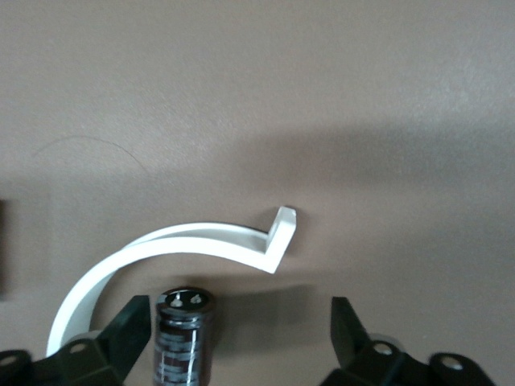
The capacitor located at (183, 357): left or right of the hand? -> left
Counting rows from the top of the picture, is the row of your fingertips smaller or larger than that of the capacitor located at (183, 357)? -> smaller
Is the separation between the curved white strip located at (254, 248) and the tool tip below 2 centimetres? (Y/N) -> N
